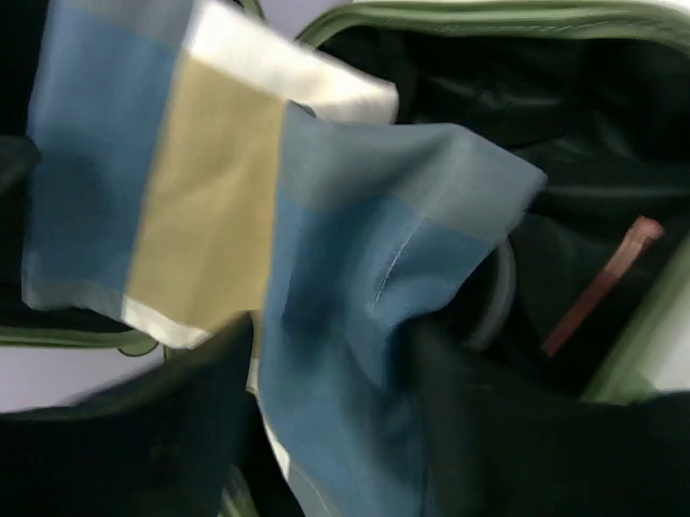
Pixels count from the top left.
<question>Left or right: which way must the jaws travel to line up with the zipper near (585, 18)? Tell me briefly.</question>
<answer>Confirmed: right.</answer>
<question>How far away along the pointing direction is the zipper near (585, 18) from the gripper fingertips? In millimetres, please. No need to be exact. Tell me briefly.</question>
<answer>Roughly 201 millimetres ahead of the tips.</answer>
